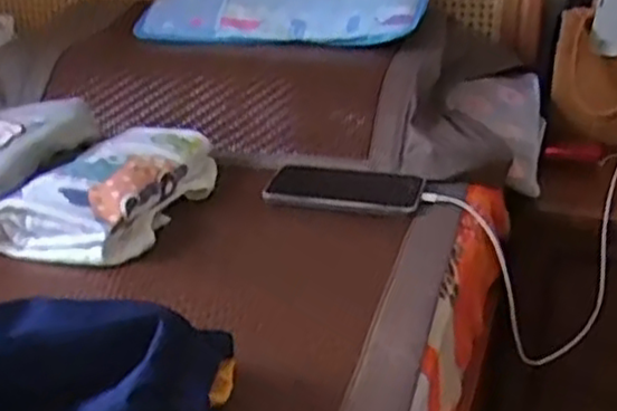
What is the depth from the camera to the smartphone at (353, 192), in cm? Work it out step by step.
Edge pixels: (266, 186), (421, 199)
Physical span across the line of sight ~ 16.4 cm
Apparent span = sqrt((421 - 266)**2 + (199 - 186)**2) = 156 px
Focal length ~ 780 px
Distance from the camera = focal length * physical span / apparent span = 780 * 16.4 / 156 = 82.0 cm
